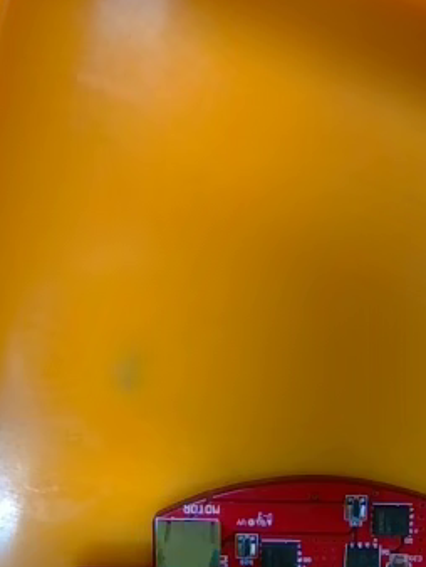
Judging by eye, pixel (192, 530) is 10.8 cm from the camera.
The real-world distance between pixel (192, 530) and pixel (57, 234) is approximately 5.3 cm.
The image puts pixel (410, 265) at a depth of 9.6 cm.
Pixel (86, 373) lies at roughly 10.2 cm from the camera.
